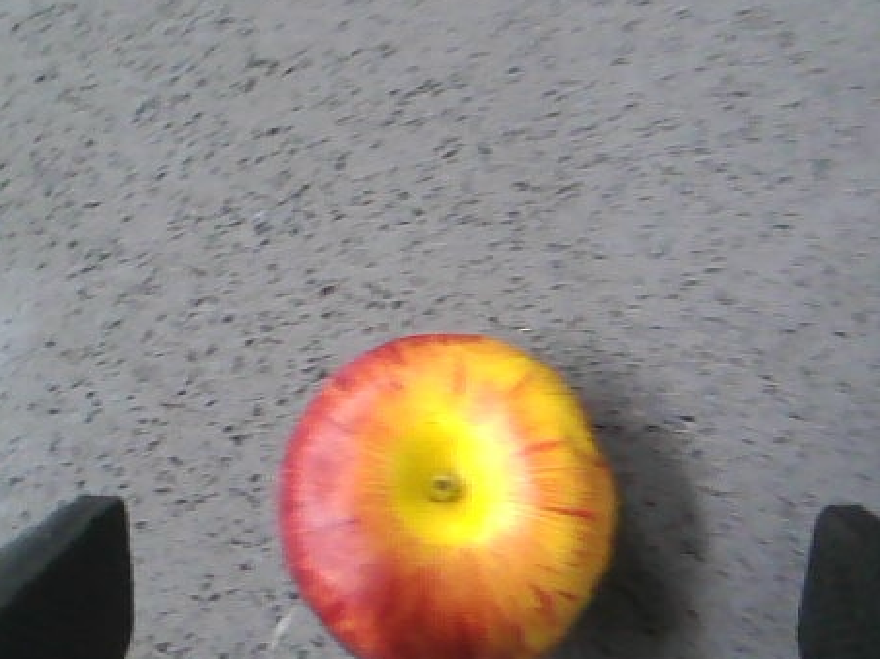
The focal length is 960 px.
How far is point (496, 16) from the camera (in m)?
0.284
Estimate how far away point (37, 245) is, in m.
0.258
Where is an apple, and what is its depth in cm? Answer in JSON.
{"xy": [449, 488], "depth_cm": 18.5}
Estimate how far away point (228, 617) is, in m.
0.235
